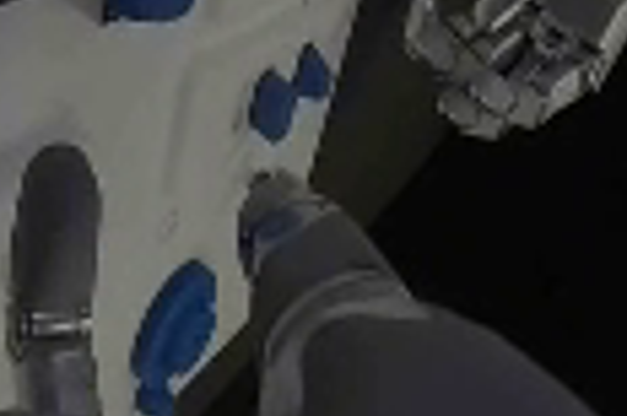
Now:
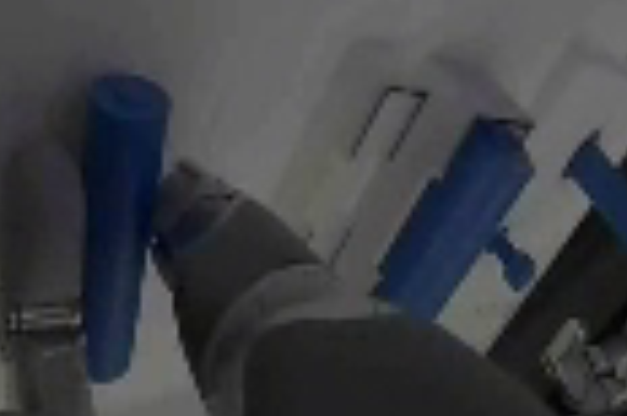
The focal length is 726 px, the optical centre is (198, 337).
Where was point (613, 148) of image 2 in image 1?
out of view
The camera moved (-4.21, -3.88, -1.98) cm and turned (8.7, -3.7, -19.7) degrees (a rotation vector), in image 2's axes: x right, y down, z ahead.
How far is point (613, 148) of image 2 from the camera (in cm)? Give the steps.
Match in image 1: out of view, so can't triangulate
Depth by eye ≈ 33.9 cm
